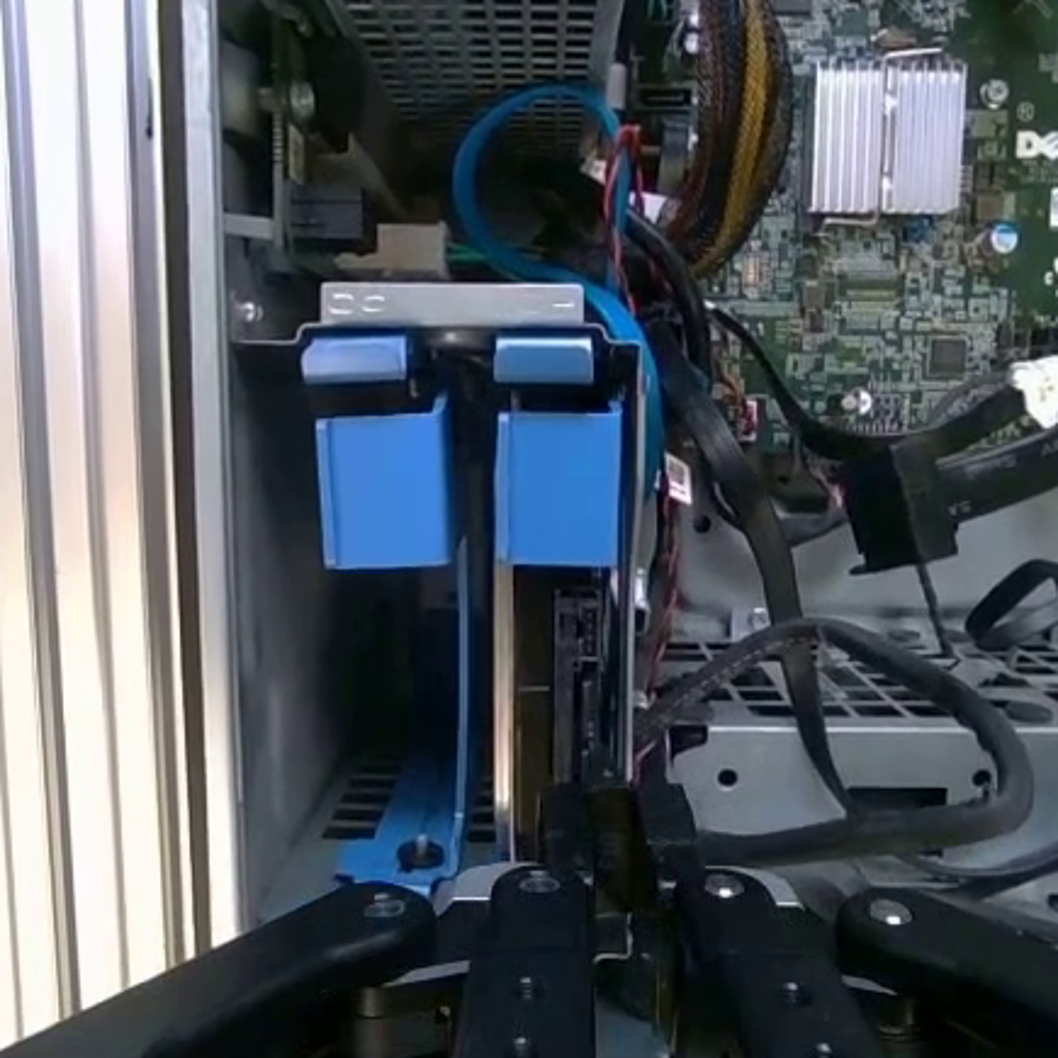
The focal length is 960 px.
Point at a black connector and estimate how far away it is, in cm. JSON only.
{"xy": [896, 497], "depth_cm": 11.0}
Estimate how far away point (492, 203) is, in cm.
24.5
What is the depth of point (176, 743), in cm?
33.4
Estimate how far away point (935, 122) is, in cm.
27.8
